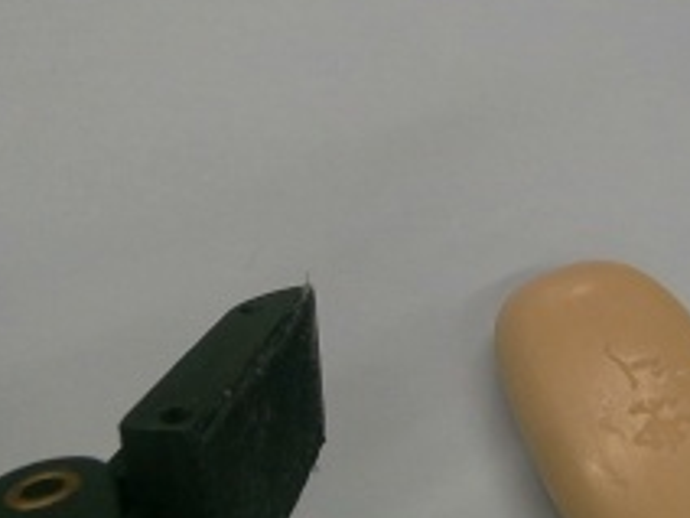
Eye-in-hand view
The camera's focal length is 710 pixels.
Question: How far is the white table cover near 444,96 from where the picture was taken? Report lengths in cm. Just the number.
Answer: 25.4

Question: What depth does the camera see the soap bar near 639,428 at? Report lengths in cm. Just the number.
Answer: 15.5

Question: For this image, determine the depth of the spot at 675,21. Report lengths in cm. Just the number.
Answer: 27.0

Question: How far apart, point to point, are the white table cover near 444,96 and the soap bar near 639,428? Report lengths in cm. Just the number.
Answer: 14.3

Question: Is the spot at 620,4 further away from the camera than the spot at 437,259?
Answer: Yes.

